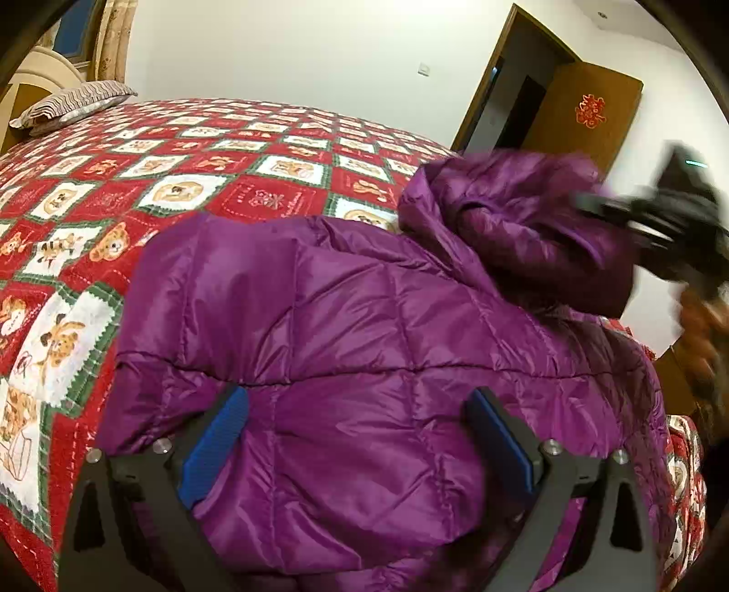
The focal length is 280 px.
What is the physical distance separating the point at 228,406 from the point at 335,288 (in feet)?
0.238

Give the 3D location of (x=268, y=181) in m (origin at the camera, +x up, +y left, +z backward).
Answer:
(0.129, 0.089, -0.250)

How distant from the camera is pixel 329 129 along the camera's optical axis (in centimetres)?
55.5

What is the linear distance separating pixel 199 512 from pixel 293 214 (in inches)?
8.30

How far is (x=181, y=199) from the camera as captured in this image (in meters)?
0.196

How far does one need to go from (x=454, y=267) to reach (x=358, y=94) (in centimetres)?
183.7

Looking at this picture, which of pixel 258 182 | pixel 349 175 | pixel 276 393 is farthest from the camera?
pixel 349 175

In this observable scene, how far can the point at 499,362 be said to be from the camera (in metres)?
0.130

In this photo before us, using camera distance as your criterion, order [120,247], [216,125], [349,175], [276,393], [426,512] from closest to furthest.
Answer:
[426,512] → [276,393] → [120,247] → [349,175] → [216,125]

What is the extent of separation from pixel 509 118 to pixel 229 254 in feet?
12.612

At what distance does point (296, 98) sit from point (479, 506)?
1961 millimetres

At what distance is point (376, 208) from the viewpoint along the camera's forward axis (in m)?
0.272

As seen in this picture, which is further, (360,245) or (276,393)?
(360,245)

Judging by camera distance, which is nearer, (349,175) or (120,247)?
(120,247)

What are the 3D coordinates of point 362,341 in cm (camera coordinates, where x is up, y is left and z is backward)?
(-1.4, -0.2, -11.8)

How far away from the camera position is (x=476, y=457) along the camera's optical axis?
0.290ft

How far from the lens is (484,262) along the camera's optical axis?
17.9 cm

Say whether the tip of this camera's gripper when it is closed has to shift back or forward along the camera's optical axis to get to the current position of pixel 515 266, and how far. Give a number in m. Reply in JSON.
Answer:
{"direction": "forward", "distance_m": 0.031}

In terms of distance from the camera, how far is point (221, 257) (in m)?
0.111

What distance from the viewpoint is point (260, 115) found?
54.4 centimetres

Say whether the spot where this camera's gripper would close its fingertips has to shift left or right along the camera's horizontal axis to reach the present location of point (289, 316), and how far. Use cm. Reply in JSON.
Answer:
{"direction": "left", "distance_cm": 2.9}

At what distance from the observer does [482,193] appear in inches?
6.89

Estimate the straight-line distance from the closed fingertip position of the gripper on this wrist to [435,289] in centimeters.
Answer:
6.8

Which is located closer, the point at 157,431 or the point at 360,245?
the point at 157,431

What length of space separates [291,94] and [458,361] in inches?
74.88

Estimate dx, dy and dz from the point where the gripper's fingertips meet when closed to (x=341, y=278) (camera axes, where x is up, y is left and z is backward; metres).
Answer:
(0.050, 0.008, -0.006)

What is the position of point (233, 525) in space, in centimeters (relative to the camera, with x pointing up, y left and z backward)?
(-6.6, 3.8, -6.0)
